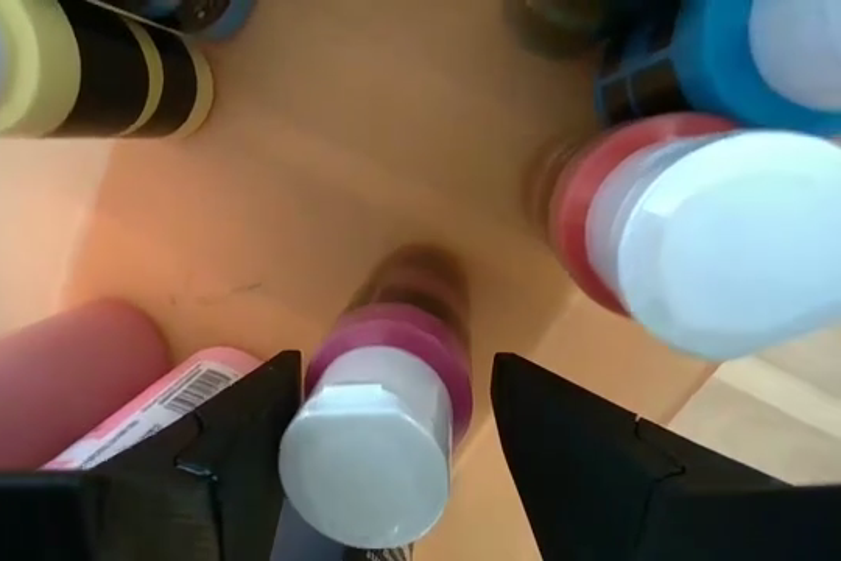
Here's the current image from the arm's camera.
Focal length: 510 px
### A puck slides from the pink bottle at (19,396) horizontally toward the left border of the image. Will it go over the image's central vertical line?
no

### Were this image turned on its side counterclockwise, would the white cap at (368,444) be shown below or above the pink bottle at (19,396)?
above

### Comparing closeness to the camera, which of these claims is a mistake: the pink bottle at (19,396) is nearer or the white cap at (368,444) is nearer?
the pink bottle is nearer

